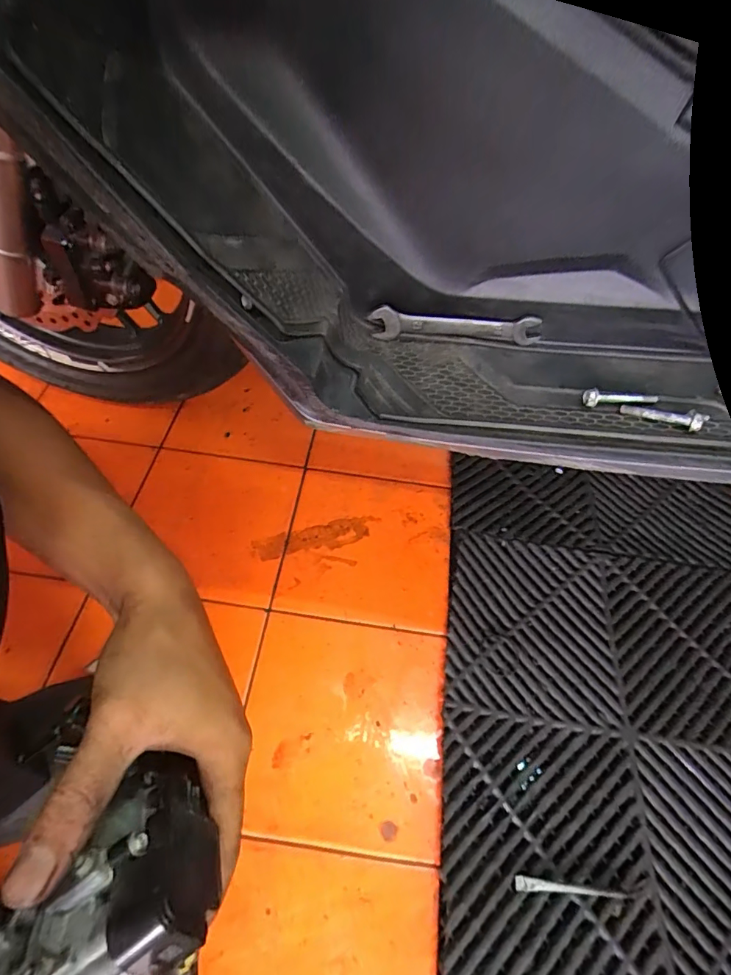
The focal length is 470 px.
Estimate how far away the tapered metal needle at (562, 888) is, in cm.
40.2
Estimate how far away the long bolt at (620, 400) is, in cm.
31.6
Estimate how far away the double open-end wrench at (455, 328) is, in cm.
35.3
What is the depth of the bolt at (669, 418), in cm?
30.3
